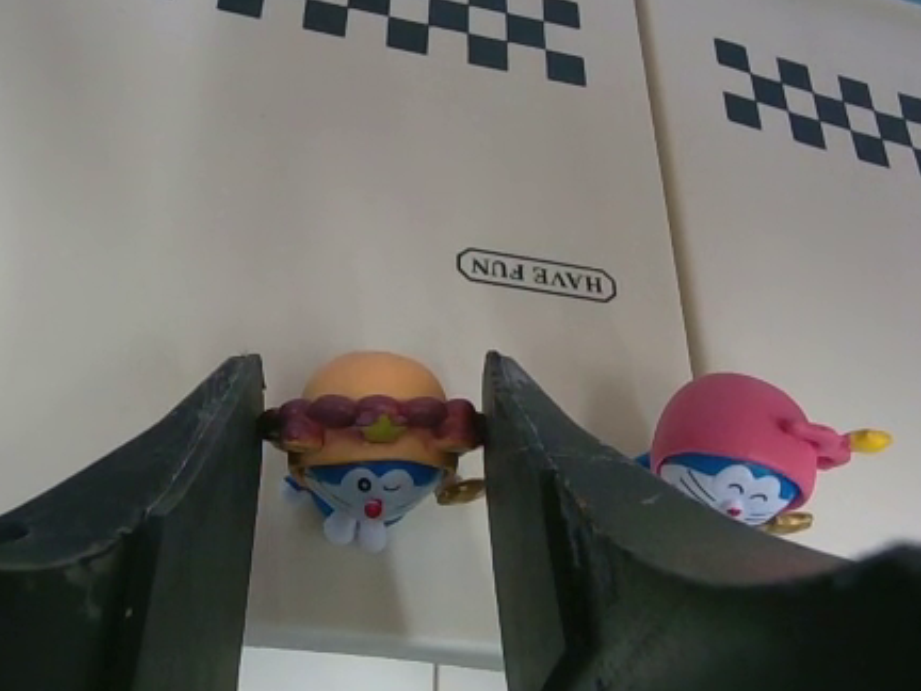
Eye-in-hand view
> Tell the distance of the fingers tips to the toy seen at (372, 438).
It measures 0.018 m.
